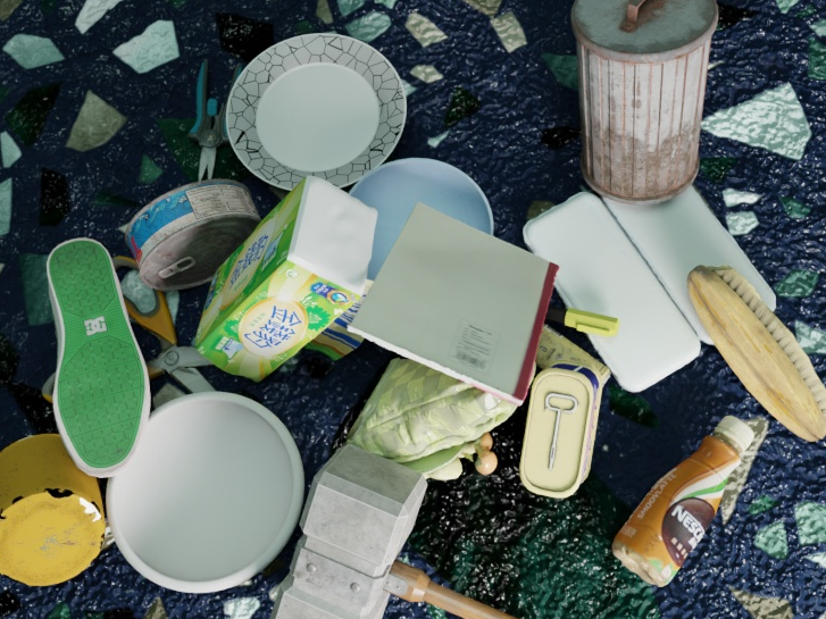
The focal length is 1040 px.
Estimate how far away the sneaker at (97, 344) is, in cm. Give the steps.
Edge pixels: (91, 238), (103, 478)
Real size across the view ≈ 22.5 cm
Apparent size = sqrt((103 - 91)^2 + (478 - 238)^2) = 240 px
Distance = focal length * real size / apparent size = 1040 * 22.5 / 240 = 97.5 cm
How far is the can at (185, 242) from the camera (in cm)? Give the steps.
Edge pixels: (134, 258), (257, 209)
Real size across the view ≈ 12.9 cm
Apparent size = sqrt((257 - 134)^2 + (258 - 209)^2) = 132 px
Distance = focal length * real size / apparent size = 1040 * 12.9 / 132 = 101.6 cm
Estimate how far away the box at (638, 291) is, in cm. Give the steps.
Edge pixels: (577, 193), (689, 363)
Real size across the view ≈ 20.4 cm
Apparent size = sqrt((689 - 577)^2 + (363 - 193)^2) = 204 px
Distance = focal length * real size / apparent size = 1040 * 20.4 / 204 = 104.0 cm
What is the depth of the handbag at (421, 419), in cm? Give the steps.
Edge pixels: (367, 399), (487, 449)
Real size across the view ≈ 11.5 cm
Apparent size = sqrt((487 - 367)^2 + (449 - 399)^2) = 130 px
Distance = focal length * real size / apparent size = 1040 * 11.5 / 130 = 92.0 cm
